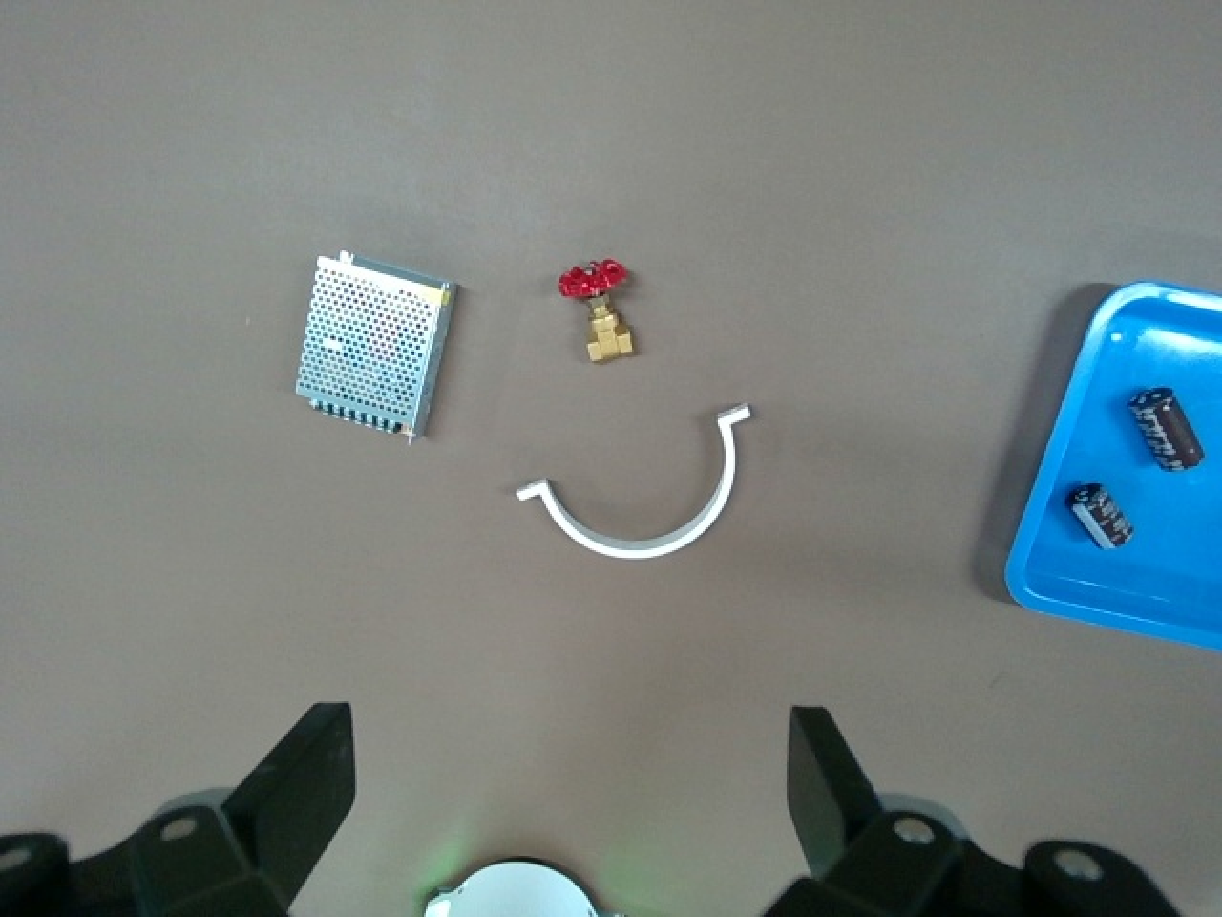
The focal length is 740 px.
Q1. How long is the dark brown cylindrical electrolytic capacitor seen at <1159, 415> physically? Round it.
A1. About 7 cm

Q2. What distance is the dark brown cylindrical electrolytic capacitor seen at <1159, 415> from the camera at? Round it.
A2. About 56 cm

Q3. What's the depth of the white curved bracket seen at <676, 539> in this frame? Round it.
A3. About 61 cm

